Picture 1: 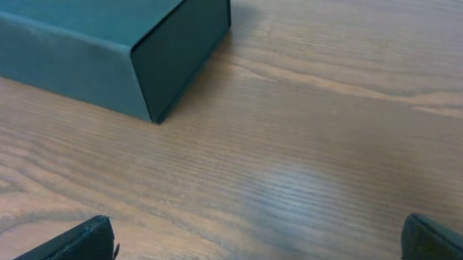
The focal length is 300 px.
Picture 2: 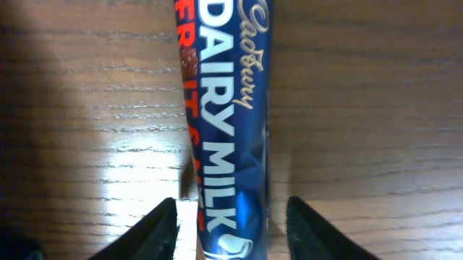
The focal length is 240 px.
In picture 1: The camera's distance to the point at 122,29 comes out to 22.9 centimeters.
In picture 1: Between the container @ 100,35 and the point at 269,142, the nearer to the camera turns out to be the container @ 100,35.
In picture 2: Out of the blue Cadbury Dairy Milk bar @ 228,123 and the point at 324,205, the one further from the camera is the point at 324,205.
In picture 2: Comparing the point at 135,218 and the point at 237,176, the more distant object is the point at 135,218.
